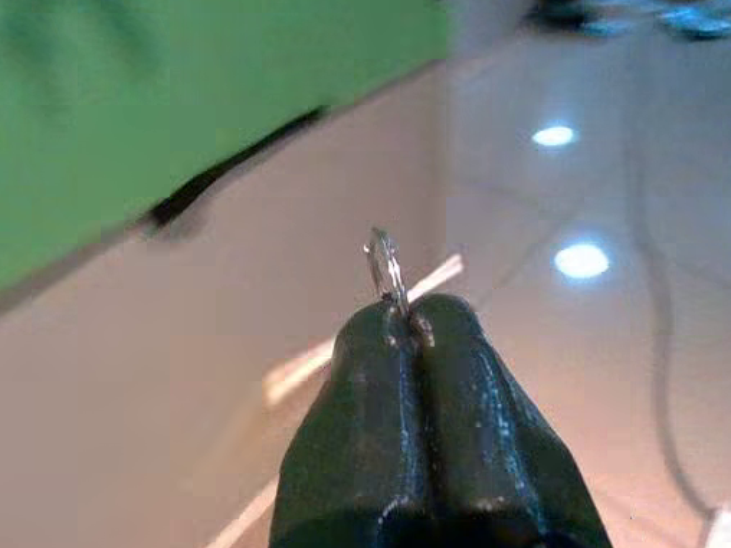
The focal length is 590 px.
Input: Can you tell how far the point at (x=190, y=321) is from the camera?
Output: 42.4 centimetres.
